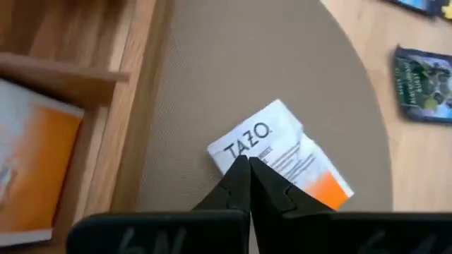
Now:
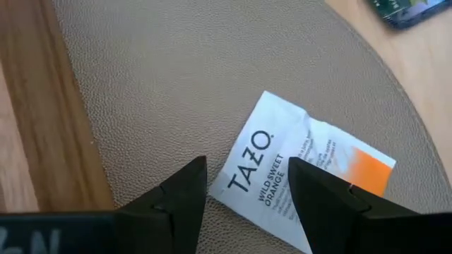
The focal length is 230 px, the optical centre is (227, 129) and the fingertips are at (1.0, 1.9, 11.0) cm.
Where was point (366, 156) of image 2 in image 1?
[334, 179]
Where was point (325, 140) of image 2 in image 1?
[308, 152]
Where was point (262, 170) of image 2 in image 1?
[253, 152]
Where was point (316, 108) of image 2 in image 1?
[311, 128]
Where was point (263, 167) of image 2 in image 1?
[254, 150]
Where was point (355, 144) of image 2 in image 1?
[328, 167]
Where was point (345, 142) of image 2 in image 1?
[322, 161]
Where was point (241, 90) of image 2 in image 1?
[263, 90]
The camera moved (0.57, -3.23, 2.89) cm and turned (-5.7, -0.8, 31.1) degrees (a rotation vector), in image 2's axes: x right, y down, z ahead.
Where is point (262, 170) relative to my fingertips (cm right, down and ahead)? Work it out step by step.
Same point in image 1: (253, 152)
Lens distortion: small
Corrected for the turn = (253, 152) rotated by (5.7, 0.8, -31.1) degrees = (258, 113)
Disparity in y = 113 - 170 = -57 px
Pixels from centre = 113 - 129 = -16 px
Depth = (focal length * move down - pixels from centre * move ahead) / disparity = (230 * (-3.23) - (-16) * 2.89) / (-57) = (-742.9 - (-46.24)) / (-57) = -696.66 / (-57) = 12.2 cm
Right of the camera = (x - centre x) * depth / focal length = (262 - 227) * 12.2 / 230 = 1.9 cm
Down from the camera = (y - centre y) * depth / focal length = (170 - 129) * 12.2 / 230 = 2.2 cm
Offset = (right, down, depth) - fingertips = (1.9, 2.2, 12.2) - (1.0, 1.9, 11.0) = (0.9, 0.3, 1.2) cm
Would closing now pinch that exact spot? maybe
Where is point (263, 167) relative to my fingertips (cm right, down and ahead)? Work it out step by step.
Same point in image 1: (254, 150)
Lens distortion: small
Corrected for the turn = (254, 150) rotated by (5.7, 0.8, -31.1) degrees = (258, 110)
Disparity in y = 110 - 167 = -57 px
Pixels from centre = 110 - 129 = -19 px
Depth = (focal length * move down - pixels from centre * move ahead) / disparity = (230 * (-3.23) - (-19) * 2.89) / (-57) = (-742.9 - (-54.91)) / (-57) = -687.99 / (-57) = 12.1 cm
Right of the camera = (x - centre x) * depth / focal length = (263 - 227) * 12.1 / 230 = 1.9 cm
Down from the camera = (y - centre y) * depth / focal length = (167 - 129) * 12.1 / 230 = 2.0 cm
Offset = (right, down, depth) - fingertips = (1.9, 2.0, 12.1) - (1.0, 1.9, 11.0) = (0.9, 0.1, 1.1) cm
Would closing now pinch that exact spot? maybe
